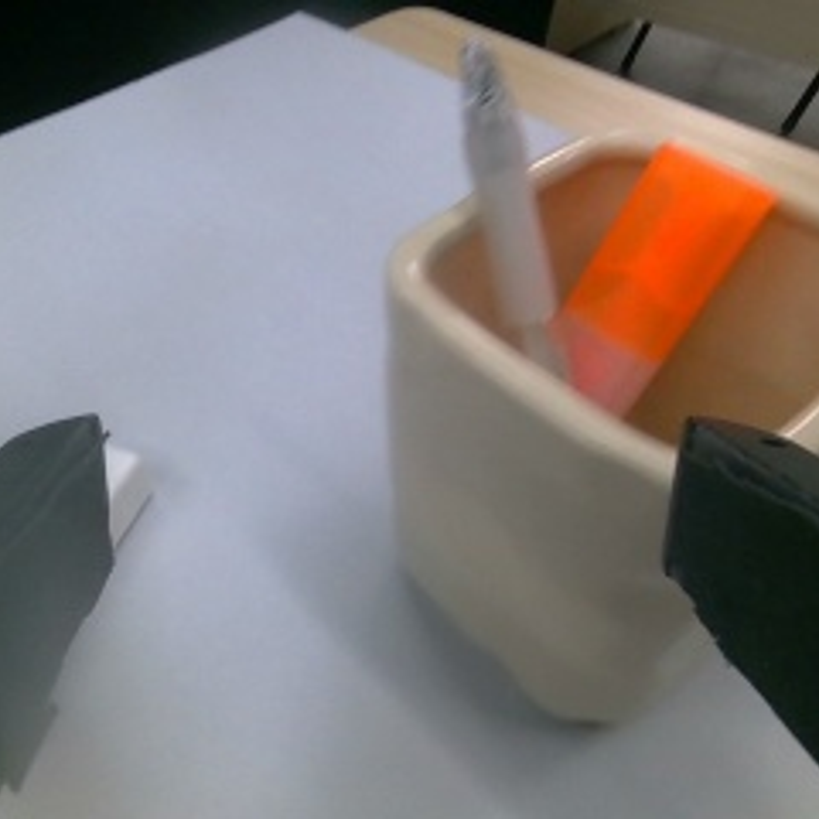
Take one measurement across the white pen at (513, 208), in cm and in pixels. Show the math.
Real size ≈ 1.0 cm
Endpoints: (479, 216), (532, 204)
Apparent size = √((532 - 479)² + (216 - 204)²) = 54 px
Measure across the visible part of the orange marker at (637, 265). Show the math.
Real size ≈ 2.4 cm
Endpoints: (603, 243), (700, 308)
Apparent size = √((700 - 603)² + (308 - 243)²) = 117 px
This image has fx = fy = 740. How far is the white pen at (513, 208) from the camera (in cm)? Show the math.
Distance = focal length · real size / apparent size = 740 · 1.0 / 54 = 13.7 cm
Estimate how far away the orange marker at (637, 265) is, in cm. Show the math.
Distance = focal length · real size / apparent size = 740 · 2.4 / 117 = 15.2 cm
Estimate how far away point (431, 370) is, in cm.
13.5
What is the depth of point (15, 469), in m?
0.081
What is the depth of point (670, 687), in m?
0.179
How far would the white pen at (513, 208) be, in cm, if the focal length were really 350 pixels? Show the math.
Distance = focal length · real size / apparent size = 350 · 1.0 / 54 = 6.5 cm
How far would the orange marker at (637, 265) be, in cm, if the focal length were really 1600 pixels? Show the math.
Distance = focal length · real size / apparent size = 1600 · 2.4 / 117 = 32.8 cm
